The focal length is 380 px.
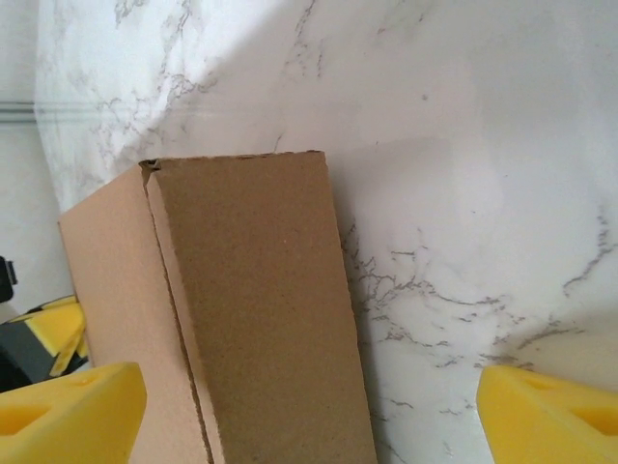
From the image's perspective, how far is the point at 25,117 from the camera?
71.9 cm

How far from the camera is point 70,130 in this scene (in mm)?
457

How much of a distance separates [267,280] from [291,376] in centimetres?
2.7

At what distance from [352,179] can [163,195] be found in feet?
0.192

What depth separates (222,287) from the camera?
89 millimetres

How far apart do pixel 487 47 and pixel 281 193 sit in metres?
0.057

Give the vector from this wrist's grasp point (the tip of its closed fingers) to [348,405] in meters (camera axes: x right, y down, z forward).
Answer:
(0.011, 0.015, 0.021)

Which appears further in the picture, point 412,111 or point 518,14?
point 412,111

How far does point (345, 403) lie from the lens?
0.113 m

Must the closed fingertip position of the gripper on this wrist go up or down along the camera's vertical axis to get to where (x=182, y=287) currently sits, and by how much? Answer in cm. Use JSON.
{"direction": "up", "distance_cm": 2.5}

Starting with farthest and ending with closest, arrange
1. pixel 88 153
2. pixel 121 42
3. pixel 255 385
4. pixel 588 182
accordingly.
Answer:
pixel 88 153 → pixel 121 42 → pixel 255 385 → pixel 588 182

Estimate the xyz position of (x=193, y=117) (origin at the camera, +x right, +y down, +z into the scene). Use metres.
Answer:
(-0.059, -0.060, 0.193)

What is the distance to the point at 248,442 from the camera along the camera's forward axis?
0.303ft

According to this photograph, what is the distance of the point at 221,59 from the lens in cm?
16.1

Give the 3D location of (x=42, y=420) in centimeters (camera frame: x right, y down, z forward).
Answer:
(-4.5, 3.1, 6.4)

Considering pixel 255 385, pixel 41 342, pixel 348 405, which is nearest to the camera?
pixel 255 385

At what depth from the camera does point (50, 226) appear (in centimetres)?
72.3

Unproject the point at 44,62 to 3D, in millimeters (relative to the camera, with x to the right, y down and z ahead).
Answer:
(-346, -226, 493)

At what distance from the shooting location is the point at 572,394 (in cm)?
7.3

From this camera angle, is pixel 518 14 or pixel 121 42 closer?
pixel 518 14

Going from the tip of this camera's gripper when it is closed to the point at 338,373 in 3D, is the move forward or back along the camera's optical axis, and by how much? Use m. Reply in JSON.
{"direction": "forward", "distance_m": 0.018}

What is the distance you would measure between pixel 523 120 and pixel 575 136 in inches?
0.40

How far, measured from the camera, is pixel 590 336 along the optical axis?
7.6 cm

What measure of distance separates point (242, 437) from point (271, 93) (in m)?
0.112

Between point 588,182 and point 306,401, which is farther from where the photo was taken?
point 306,401

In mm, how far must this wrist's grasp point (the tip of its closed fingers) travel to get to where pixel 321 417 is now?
21
